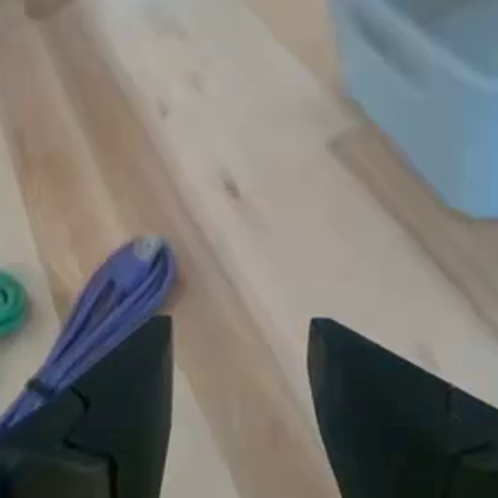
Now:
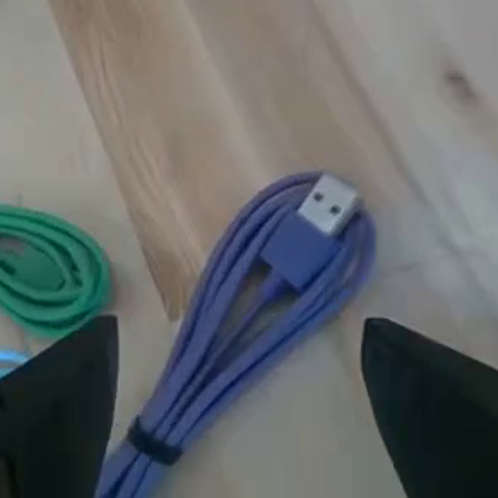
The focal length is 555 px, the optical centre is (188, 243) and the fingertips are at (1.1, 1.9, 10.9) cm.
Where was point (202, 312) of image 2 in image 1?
[78, 314]
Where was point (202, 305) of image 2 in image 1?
[78, 310]
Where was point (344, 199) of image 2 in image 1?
[153, 240]
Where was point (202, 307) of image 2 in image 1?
[78, 311]
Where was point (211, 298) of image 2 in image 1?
[83, 305]
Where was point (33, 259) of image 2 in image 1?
out of view
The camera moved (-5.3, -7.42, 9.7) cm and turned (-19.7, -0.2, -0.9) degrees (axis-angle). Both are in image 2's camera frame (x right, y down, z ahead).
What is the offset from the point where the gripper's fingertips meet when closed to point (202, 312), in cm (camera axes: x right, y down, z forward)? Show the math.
Match in image 1: (78, 314)
Lens distortion: small
Corrected for the turn = (78, 314) rotated by (19.7, 0.2, 0.9) degrees = (79, 119)
Shift in y = 119 − 312 = -193 px
Pixels from centre = 119 − 243 = -124 px
Depth = (focal length × move down − pixels from centre × move ahead) / shift = (555 × (-7.42) − (-124) × 9.7) / (-193) = (-4118.1 − (-1202.8)) / (-193) = -2915.3 / (-193) = 15.1 cm
Right of the camera = (x − centre x) × depth / focal length = (202 − 188) × 15.1 / 555 = 0.4 cm
Down from the camera = (y − centre y) × depth / focal length = (312 − 243) × 15.1 / 555 = 1.9 cm
From the fingertips = (right, down, depth) − fingertips = (0.4, 1.9, 15.1) − (1.1, 1.9, 10.9) = (-0.7, 0.0, 4.2) cm
Would closing now pinch that exact spot? no
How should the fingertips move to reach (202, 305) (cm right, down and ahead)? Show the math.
Match in image 1: (78, 310)
Lens distortion: small
Corrected for the turn = (78, 310) rotated by (19.7, 0.2, 0.9) degrees = (78, 115)
Shift in y = 115 − 305 = -190 px
Pixels from centre = 115 − 243 = -128 px
Depth = (focal length × move down − pixels from centre × move ahead) / shift = (555 × (-7.42) − (-128) × 9.7) / (-190) = (-4118.1 − (-1241.6)) / (-190) = -2876.5 / (-190) = 15.1 cm
Right of the camera = (x − centre x) × depth / focal length = (202 − 188) × 15.1 / 555 = 0.4 cm
Down from the camera = (y − centre y) × depth / focal length = (305 − 243) × 15.1 / 555 = 1.7 cm
From the fingertips = (right, down, depth) − fingertips = (0.4, 1.7, 15.1) − (1.1, 1.9, 10.9) = (-0.7, -0.2, 4.2) cm
Would closing now pinch that exact spot? no
